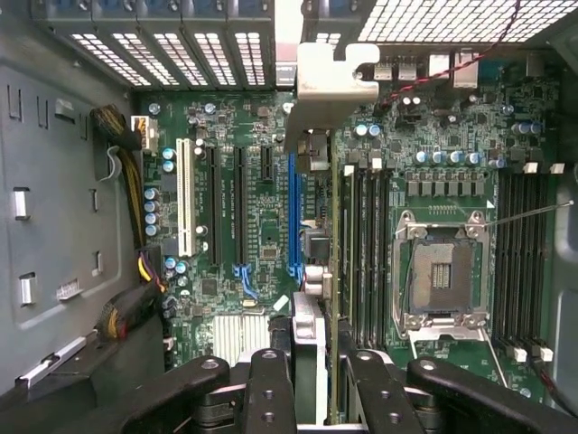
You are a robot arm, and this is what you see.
Compute the depth of the open CPU socket at (440, 276) in camera coordinates. In m, please. Answer: 0.279 m.
Say which is nearer to the lens: the spot at pixel (94, 80) or the spot at pixel (27, 351). Answer: The spot at pixel (27, 351).
How far does the camera sit from the spot at pixel (94, 345)? In m, please. Answer: 0.196 m.
From this vantage point, how far off is the spot at pixel (95, 243)? In m, please. Answer: 0.217 m.
Give me the range from the camera to the spot at pixel (535, 252). In m, please. Answer: 0.281 m.
Next, the distance between the spot at pixel (94, 80) and the open CPU socket at (440, 276). In m, please. Answer: 0.278 m.
Range to the spot at pixel (177, 123)? In m, please. Answer: 0.269 m.
